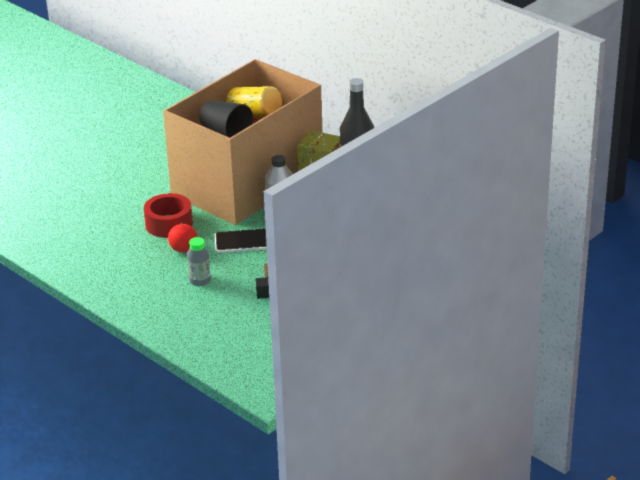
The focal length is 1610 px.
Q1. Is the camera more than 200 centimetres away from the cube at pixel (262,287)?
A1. yep

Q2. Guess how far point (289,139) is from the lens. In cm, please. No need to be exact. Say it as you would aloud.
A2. three hundred fifty-nine centimetres

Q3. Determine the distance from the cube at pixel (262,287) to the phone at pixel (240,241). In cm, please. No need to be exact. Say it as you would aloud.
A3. twenty centimetres

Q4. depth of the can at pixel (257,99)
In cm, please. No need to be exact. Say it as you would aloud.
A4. three hundred fifty-six centimetres

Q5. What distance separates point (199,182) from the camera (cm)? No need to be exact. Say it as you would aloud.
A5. three hundred fifty-six centimetres

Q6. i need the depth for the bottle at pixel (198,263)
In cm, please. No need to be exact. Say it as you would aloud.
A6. three hundred thirty-three centimetres

